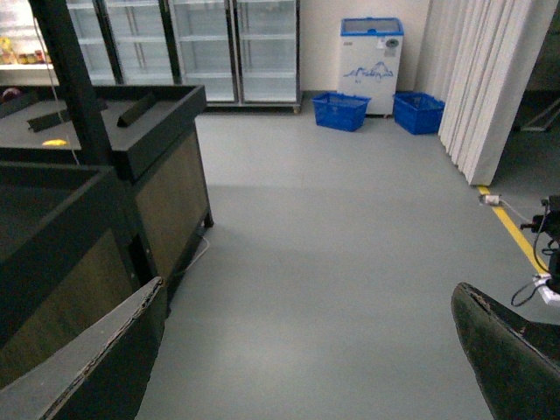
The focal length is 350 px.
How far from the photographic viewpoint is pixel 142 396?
86 mm

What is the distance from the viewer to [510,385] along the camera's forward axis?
7.8 centimetres

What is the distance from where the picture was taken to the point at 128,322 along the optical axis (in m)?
0.078

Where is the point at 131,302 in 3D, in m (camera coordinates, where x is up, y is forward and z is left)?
(-0.022, 0.085, 0.036)

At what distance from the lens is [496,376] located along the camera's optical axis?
82 mm

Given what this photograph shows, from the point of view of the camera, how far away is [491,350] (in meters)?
0.083

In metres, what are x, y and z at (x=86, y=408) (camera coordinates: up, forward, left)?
(-0.037, 0.065, 0.037)

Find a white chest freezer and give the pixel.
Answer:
[371,61]

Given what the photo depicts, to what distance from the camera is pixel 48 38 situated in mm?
752

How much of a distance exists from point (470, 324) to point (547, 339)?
0.73 inches

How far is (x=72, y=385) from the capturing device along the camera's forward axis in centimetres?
6.2

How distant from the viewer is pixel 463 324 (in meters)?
0.094
